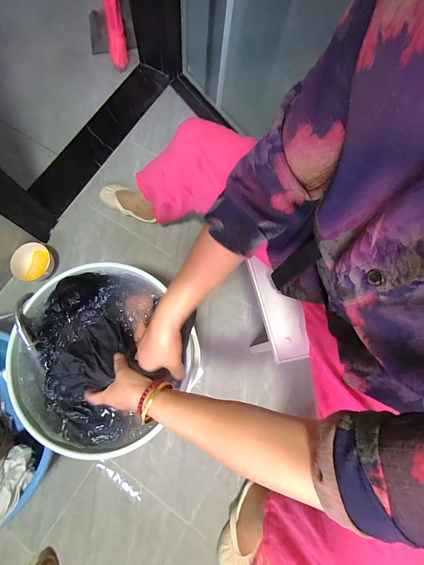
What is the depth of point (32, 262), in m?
0.784
